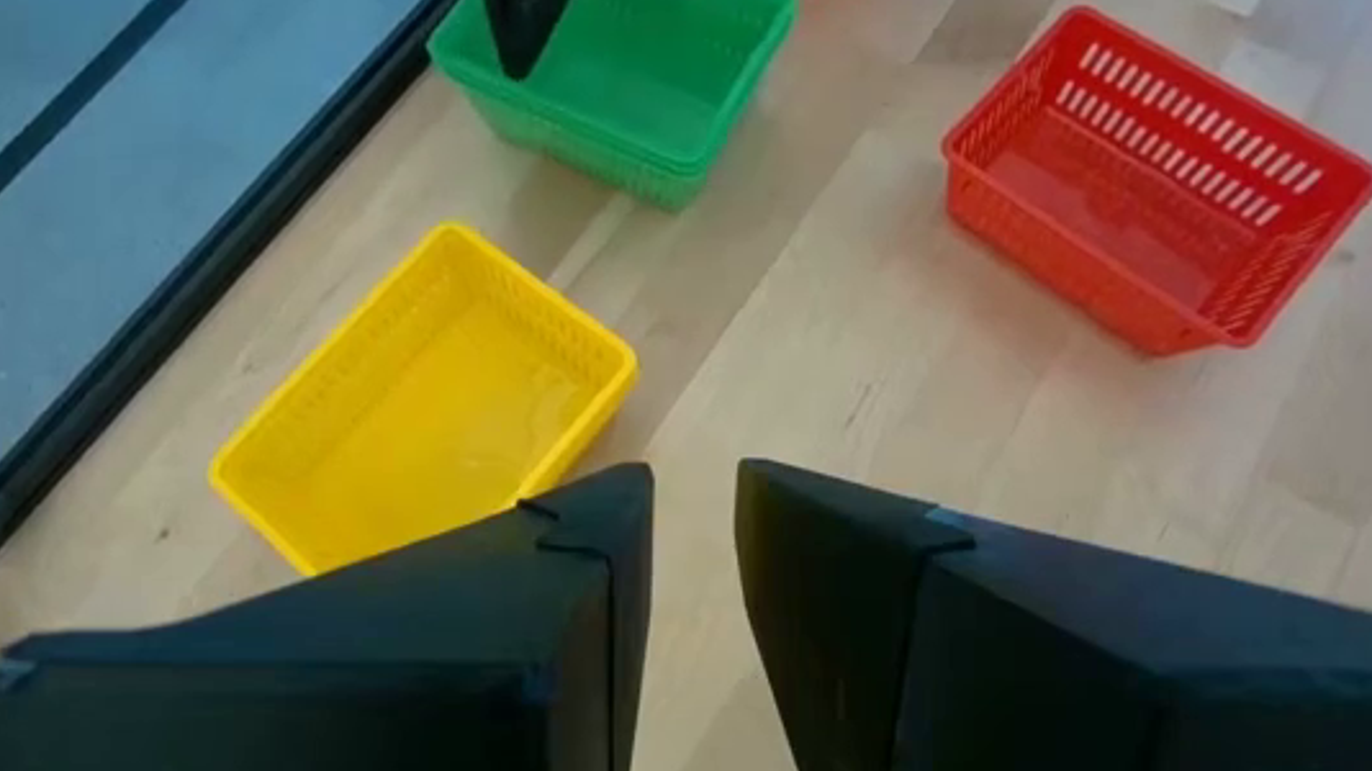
(1) Which sits in front relative to the camera, the yellow basket at pixel column 440, row 409 or the green basket at pixel column 630, row 101?
Solution: the yellow basket
(2) would the red basket at pixel column 1149, row 188 be more than 30cm across
(Y/N)
Solution: N
(3) Depth reading at the red basket at pixel column 1149, row 188?
Solution: 43.0cm
